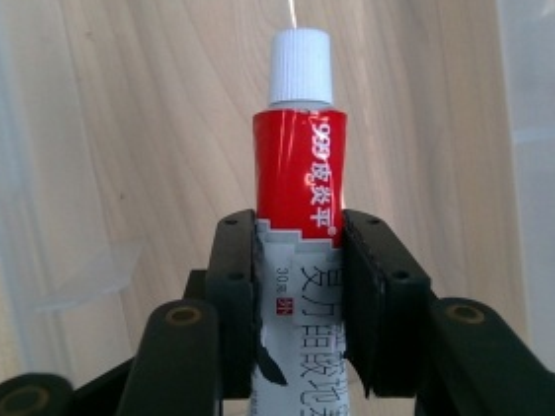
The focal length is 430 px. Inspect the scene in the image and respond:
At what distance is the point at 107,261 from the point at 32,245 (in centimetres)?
3.1

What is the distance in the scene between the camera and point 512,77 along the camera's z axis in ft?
0.753

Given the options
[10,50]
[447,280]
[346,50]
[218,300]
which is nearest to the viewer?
[218,300]

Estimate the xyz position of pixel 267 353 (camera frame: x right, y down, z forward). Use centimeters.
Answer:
(-0.2, 3.0, 8.8)

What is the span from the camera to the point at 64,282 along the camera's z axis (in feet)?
0.599

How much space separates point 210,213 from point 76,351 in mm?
85

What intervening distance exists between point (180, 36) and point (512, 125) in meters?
0.175

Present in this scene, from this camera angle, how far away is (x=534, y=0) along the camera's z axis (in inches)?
9.03

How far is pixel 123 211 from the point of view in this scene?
0.187 meters

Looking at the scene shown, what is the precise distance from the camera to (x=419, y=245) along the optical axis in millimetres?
224

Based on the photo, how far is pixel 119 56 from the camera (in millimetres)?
182

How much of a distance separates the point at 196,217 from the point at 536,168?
0.604 ft

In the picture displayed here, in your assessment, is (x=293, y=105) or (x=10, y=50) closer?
(x=293, y=105)

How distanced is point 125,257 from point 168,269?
0.065ft

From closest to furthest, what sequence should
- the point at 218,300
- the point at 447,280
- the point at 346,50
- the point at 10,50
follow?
1. the point at 218,300
2. the point at 10,50
3. the point at 346,50
4. the point at 447,280

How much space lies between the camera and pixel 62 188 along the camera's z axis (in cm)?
18.0

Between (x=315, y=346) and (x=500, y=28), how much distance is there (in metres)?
0.212

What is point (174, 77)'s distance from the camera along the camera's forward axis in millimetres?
188

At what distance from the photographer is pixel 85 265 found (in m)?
0.184

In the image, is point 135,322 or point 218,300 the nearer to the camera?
point 218,300

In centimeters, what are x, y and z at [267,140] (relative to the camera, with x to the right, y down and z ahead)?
(-0.2, -1.4, 8.9)

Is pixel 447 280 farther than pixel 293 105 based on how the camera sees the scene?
Yes

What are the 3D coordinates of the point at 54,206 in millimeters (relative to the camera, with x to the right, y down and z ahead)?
(-95, -1, 179)
